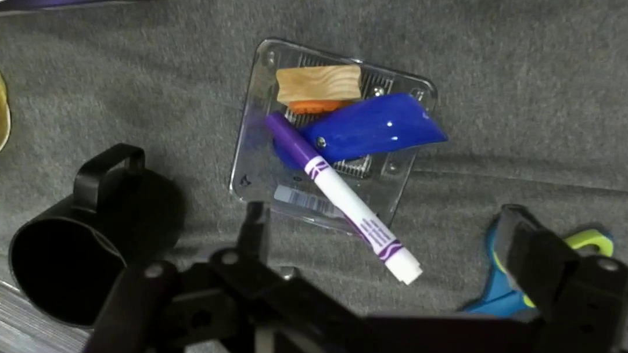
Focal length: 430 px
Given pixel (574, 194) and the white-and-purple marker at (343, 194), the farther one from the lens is pixel (574, 194).
